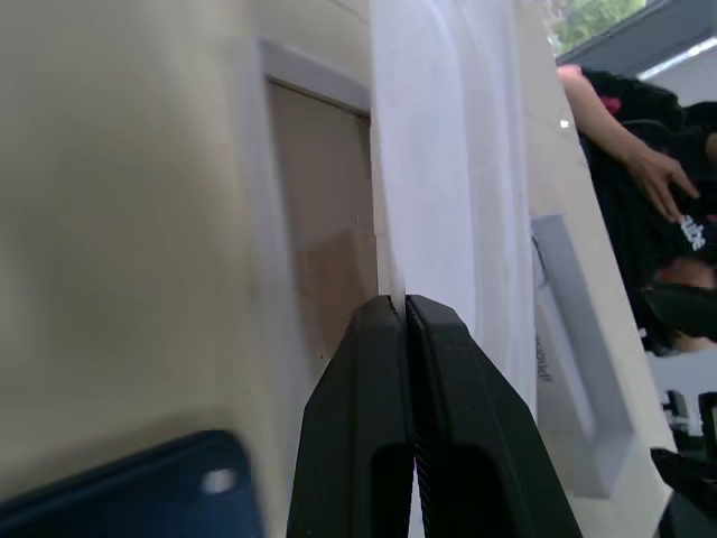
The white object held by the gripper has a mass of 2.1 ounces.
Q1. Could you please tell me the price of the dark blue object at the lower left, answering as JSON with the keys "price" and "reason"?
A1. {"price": null, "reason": "The price can't be told from the photo."}

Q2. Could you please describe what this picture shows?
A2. A black gripper is closed on the edge of a white, tray-like object above a pale tabletop, with other items on the table and a person in dark clothing in the background.

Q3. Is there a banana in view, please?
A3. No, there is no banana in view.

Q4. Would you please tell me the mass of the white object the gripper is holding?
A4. The white object's mass is 2.1 ounces.

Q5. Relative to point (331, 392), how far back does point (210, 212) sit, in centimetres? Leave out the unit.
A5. 8.4

